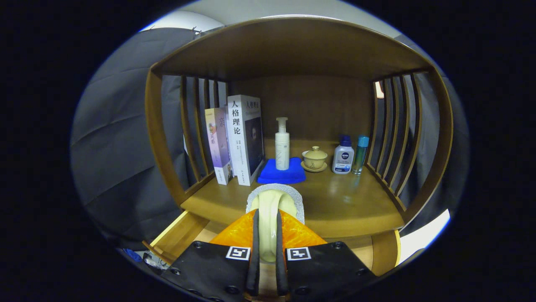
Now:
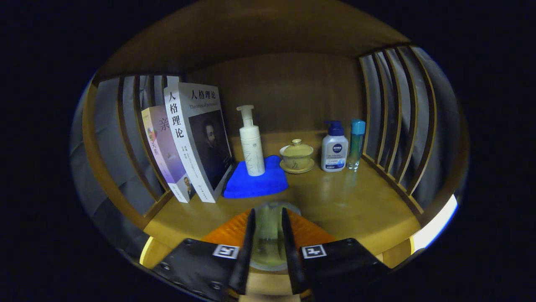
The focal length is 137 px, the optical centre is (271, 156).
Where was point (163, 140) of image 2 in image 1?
[220, 134]
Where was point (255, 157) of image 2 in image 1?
[284, 156]
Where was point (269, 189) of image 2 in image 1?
[291, 180]
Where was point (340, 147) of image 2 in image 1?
[347, 155]
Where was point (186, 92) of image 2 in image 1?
[244, 102]
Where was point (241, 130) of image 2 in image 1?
[276, 134]
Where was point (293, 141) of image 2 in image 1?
[313, 147]
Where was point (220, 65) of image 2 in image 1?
[263, 80]
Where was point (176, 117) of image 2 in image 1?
[237, 119]
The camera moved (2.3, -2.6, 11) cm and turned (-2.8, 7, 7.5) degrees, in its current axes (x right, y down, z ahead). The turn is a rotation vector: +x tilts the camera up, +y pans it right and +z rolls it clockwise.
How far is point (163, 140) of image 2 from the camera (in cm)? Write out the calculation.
Match in image 1: (220, 134)
Lens distortion: too large to triangulate
Depth by eye ≈ 19.3 cm
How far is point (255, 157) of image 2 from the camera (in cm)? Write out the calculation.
Match in image 1: (284, 156)
Lens distortion: small
Corrected for the turn = (284, 156) rotated by (2.8, -7, -7.5) degrees = (267, 149)
Parallax in x = 267 − 255 = 12 px
Pixels from centre = 267 − 271 = -4 px
Depth = (focal length × move right − pixels from centre × move ahead) / parallax = (137 × 2.3 − (-4) × 11) / 12 = (315.1 − (-44)) / 12 = 359.1 / 12 = 29.9 cm
